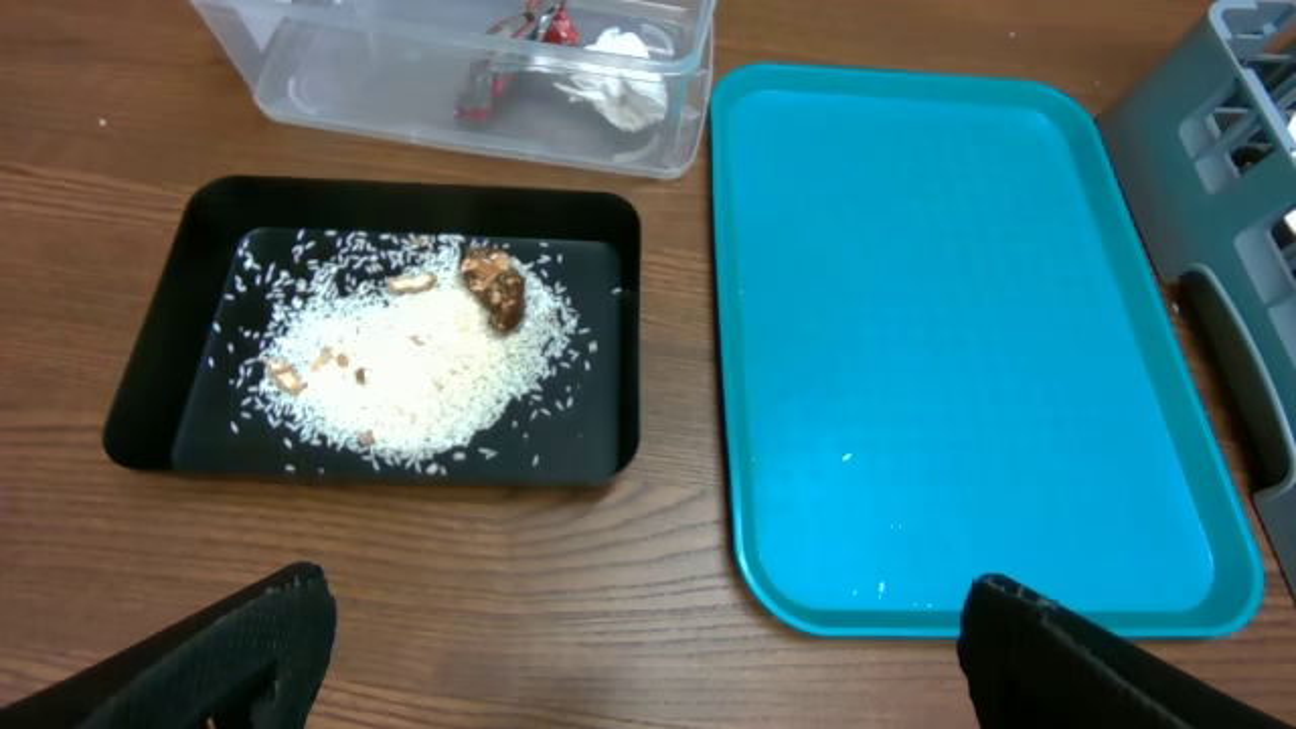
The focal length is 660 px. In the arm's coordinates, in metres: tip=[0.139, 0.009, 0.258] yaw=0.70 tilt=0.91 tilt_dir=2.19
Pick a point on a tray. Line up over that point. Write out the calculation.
Tray: pixel (968, 436)
Spot straight below the gripper: (597, 657)
Offset right in the picture ~ 0.223 m
Offset up in the picture ~ 0.125 m
Picture right, in the arm's axes = (cos(yaw), sin(yaw)) = (cos(0.70), sin(0.70)) = (0.765, 0.644)
Picture up, in the arm's axes = (-sin(yaw), cos(yaw)) = (-0.644, 0.765)
Move = offset right * picture right + offset up * picture up = 0.223 * (0.765, 0.644) + 0.125 * (-0.644, 0.765) = (0.090, 0.239) m
New position = tip + move = (0.139, 0.009) + (0.090, 0.239) = (0.229, 0.248) m
Length of the move = sqrt(0.090**2 + 0.239**2) = 0.255 m
Lined up to begin with (within 0.02 m)? 0.255 >= 0.02, so no
